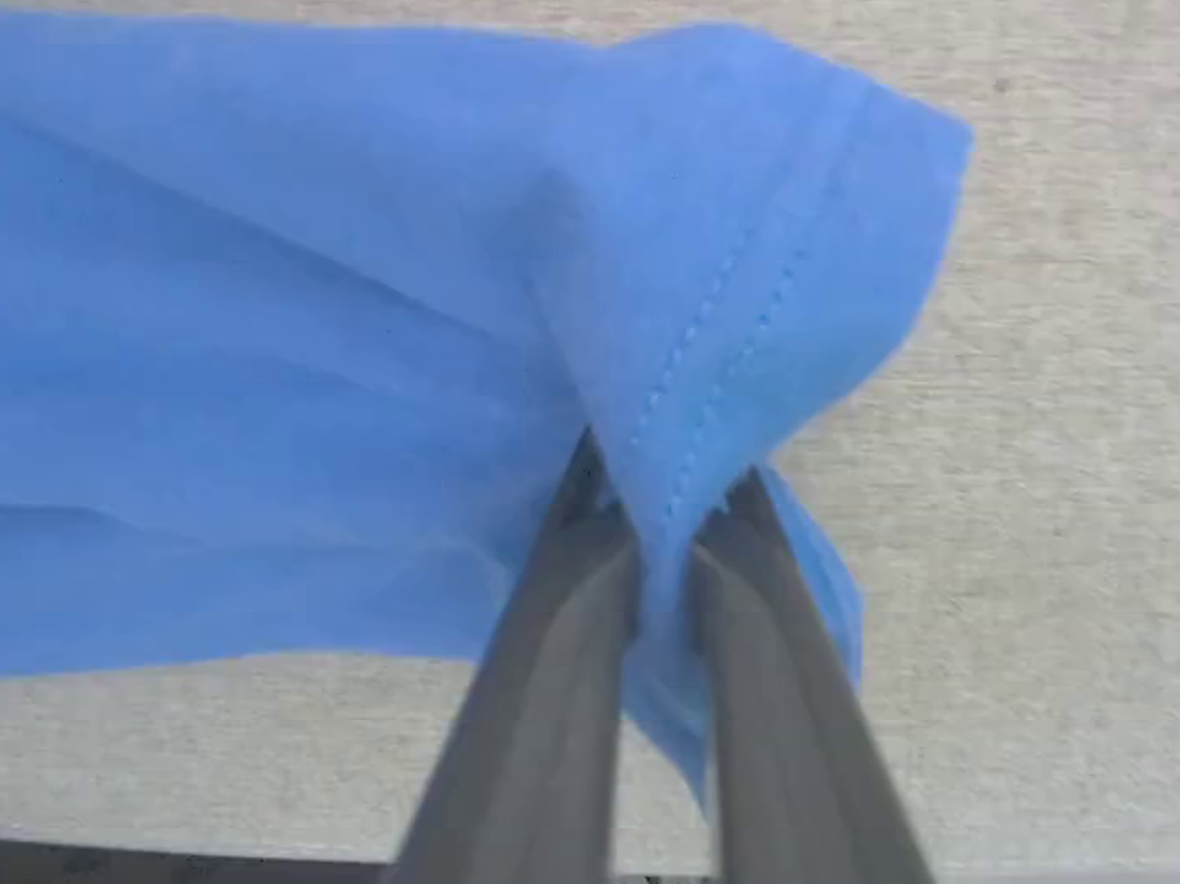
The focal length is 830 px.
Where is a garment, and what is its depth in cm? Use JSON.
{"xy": [100, 330], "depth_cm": 15.2}
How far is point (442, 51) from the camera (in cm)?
14.8
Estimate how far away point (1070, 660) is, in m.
0.16
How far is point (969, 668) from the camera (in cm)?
16.2
